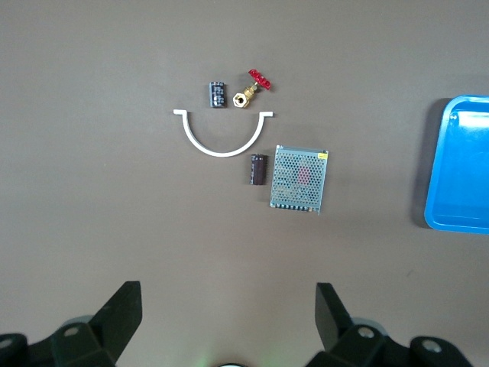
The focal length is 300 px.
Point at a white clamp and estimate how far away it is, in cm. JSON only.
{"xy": [182, 112], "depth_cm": 58.9}
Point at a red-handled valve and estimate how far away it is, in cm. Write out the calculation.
Pixel: (241, 99)
Edges: (236, 106), (262, 76)
Size in pixels = √((262 − 236)² + (106 − 76)²) = 40 px
Real size ≈ 7.4 cm
Distance from the camera = focal length × real size / size in pixels = 300 × 7.4 / 40 = 55.5 cm
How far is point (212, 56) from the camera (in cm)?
58.7
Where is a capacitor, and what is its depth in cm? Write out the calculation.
Pixel: (258, 160)
Edges: (257, 185), (259, 154)
Size in pixels = √((259 − 257)² + (185 − 154)²) = 31 px
Real size ≈ 6.2 cm
Distance from the camera = focal length × real size / size in pixels = 300 × 6.2 / 31 = 60.0 cm
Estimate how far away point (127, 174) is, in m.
0.64
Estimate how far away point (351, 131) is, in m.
0.60
